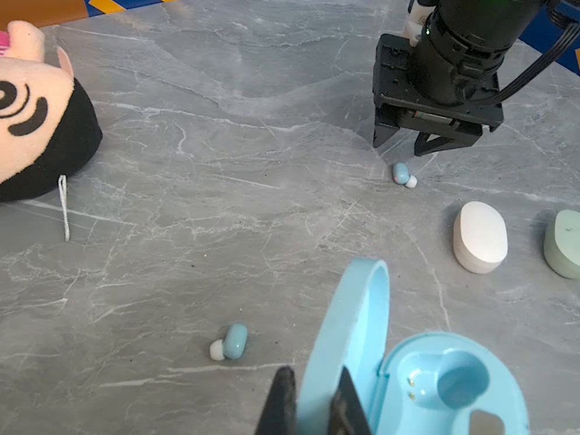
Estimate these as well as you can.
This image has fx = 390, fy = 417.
Camera-to-pixel (123, 335) range, in centimetres?

28.8

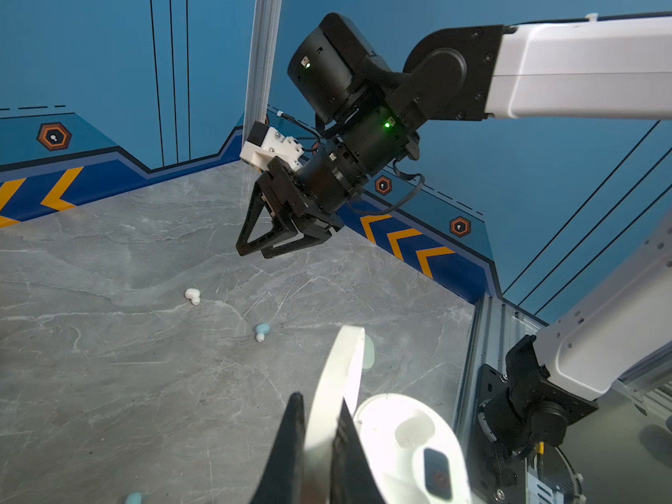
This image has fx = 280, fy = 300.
Camera-to-pixel (473, 95) range, in centimetres?

21.7

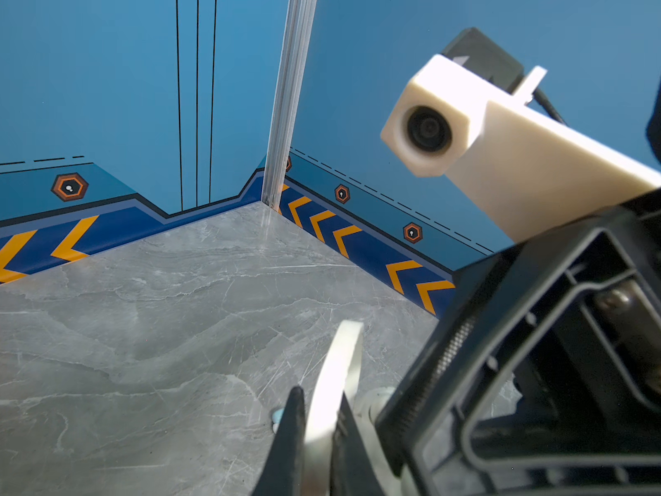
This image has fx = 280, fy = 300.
Camera-to-pixel (636, 333) range, in centimetres?

7.8

